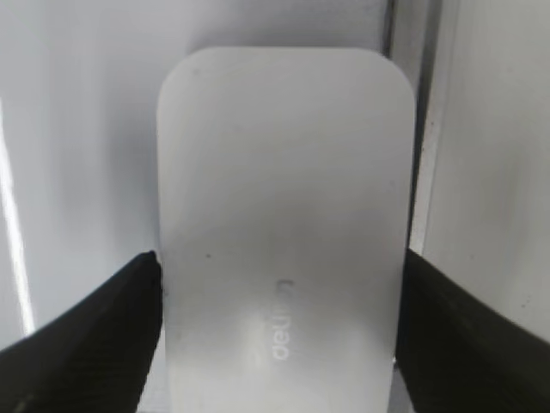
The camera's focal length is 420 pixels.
From the camera's viewpoint, is the spot at pixel (110,388) closer in than the spot at pixel (15,308)? Return a boolean.

true

What is the depth value of the eraser at (279,233)? A rough figure will do.

10cm

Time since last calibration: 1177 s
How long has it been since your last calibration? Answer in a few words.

1177 s

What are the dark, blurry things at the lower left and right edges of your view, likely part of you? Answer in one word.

Gripper

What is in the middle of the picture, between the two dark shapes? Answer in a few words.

A pale, rounded rectangular object

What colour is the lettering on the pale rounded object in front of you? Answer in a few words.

White or pale grey

Estimate depth: the spot at pixel (326,250). A rough figure will do.

10cm

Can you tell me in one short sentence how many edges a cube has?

A cube has twelve edges.

